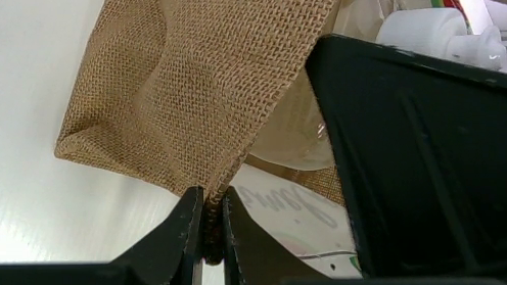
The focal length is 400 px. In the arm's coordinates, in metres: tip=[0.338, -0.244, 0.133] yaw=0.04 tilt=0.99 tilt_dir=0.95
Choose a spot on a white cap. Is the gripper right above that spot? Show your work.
White cap: pixel (428, 32)
Spot straight below the gripper: (210, 197)
Offset right in the picture: about 0.027 m
Offset up in the picture: about 0.056 m
Picture right, in the arm's axes = (cos(yaw), sin(yaw)) = (cos(0.04), sin(0.04)) = (0.999, 0.040)
Picture up, in the arm's axes = (-sin(yaw), cos(yaw)) = (-0.040, 0.999)
Move = offset right * picture right + offset up * picture up = 0.027 * (0.999, 0.040) + 0.056 * (-0.040, 0.999) = (0.025, 0.057) m
Target = tip + move = (0.338, -0.244) + (0.025, 0.057) = (0.363, -0.187) m
Distance to move = sqrt(0.025^2 + 0.057^2) = 0.062 m
Lined up (within 0.02 m)? 0.062 >= 0.02, so no
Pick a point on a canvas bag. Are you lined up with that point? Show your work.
Canvas bag: pixel (219, 2)
Spot straight below the gripper: (210, 197)
Offset right in the picture: about 0.014 m
Offset up in the picture: about 0.074 m
Picture right, in the arm's axes = (cos(yaw), sin(yaw)) = (cos(0.04), sin(0.04)) = (0.999, 0.040)
Picture up, in the arm's axes = (-sin(yaw), cos(yaw)) = (-0.040, 0.999)
Move = offset right * picture right + offset up * picture up = 0.014 * (0.999, 0.040) + 0.074 * (-0.040, 0.999) = (0.011, 0.074) m
Target = tip + move = (0.338, -0.244) + (0.011, 0.074) = (0.349, -0.170) m
Distance to move = sqrt(0.011^2 + 0.074^2) = 0.075 m
Lined up (within 0.02 m)? 0.075 >= 0.02, so no
